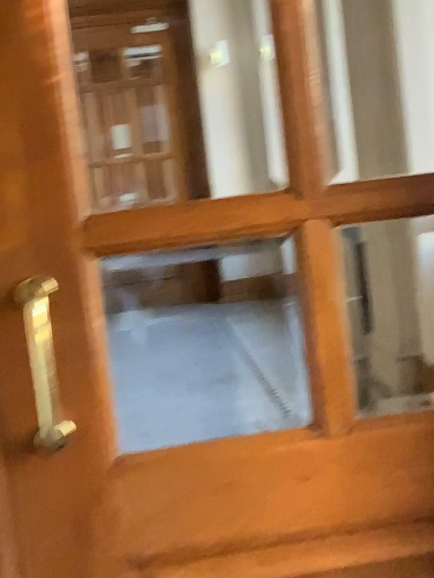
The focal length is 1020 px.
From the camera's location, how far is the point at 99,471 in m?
1.58

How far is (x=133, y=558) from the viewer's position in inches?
63.3

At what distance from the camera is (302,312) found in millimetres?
1590

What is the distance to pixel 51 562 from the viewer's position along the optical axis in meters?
1.59

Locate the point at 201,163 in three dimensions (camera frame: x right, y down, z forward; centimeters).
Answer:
(-3, -19, 158)

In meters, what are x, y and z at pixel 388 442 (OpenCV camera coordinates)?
(0.27, 0.24, 1.62)

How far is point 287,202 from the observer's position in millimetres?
1563

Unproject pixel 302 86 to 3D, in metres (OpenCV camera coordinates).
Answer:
(0.13, -0.31, 1.54)

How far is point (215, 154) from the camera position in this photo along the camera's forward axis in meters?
2.28

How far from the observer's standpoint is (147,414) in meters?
1.60

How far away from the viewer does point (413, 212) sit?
5.25 ft

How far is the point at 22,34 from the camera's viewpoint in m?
1.48
